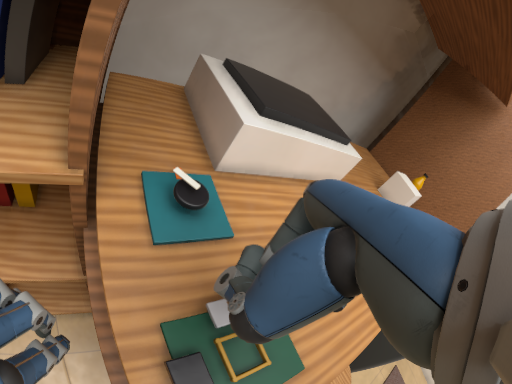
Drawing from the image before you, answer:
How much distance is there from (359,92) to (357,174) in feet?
2.603

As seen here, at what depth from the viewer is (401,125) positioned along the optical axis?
139.9cm

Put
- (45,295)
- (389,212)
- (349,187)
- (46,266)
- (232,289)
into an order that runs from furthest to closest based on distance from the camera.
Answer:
(45,295) → (46,266) → (232,289) → (349,187) → (389,212)

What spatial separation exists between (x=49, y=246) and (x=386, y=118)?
239.8 cm

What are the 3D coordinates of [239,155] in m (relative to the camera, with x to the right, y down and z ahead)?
(-0.034, -0.076, 0.482)

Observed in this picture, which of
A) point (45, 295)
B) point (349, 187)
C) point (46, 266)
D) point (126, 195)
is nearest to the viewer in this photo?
point (349, 187)

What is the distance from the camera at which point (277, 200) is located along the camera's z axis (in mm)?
543

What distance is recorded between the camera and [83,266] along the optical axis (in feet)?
1.444

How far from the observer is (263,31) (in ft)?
2.865

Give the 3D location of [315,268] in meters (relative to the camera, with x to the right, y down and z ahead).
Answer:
(0.029, 0.037, 0.108)

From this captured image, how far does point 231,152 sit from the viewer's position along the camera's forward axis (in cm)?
46.5

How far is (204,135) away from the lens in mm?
533

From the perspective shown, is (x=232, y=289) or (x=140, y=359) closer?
(x=232, y=289)

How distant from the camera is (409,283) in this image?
0.065 metres

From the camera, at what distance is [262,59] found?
0.998m

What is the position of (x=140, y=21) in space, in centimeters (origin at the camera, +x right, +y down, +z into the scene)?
(-42.7, -63.0, 63.4)

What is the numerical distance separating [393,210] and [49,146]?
1.282 ft

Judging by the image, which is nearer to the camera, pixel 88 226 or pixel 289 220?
pixel 289 220

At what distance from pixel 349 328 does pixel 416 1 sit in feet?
5.756

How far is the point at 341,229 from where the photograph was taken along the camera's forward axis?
11.8 centimetres

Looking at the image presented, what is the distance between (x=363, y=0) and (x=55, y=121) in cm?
137.0

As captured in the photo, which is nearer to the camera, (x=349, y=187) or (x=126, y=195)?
(x=349, y=187)

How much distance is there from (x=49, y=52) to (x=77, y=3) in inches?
5.78
